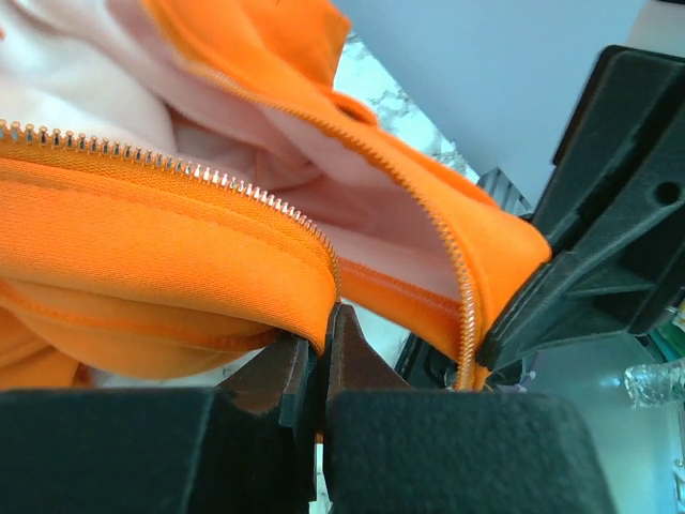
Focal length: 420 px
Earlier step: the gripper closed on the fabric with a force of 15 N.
Input: Depth to the zipper halves at (x=193, y=171), please. Give it in centimeters.
Output: Maybe 10.1 cm.
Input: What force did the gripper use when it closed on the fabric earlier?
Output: 15 N
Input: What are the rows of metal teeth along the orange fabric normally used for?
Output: Fastening the garment closed
Input: Of the surface at (x=558, y=296) and the surface at (x=222, y=241), which one is farther from the camera?
Output: The surface at (x=558, y=296) is more distant.
Input: What is the distance between the camera and the surface at (x=612, y=351), in centimeters?
Output: Somewhere near 68.8 cm.
Input: How far off is the surface at (x=544, y=339) from whoever took this picture, in centimeters?
Output: Roughly 15.3 cm from the viewpoint.
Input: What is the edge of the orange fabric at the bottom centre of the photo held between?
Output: The black gripper jaws
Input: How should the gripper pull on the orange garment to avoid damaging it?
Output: Grip the fabric edge firmly but pull gently, so the cloth and teeth are not strained.
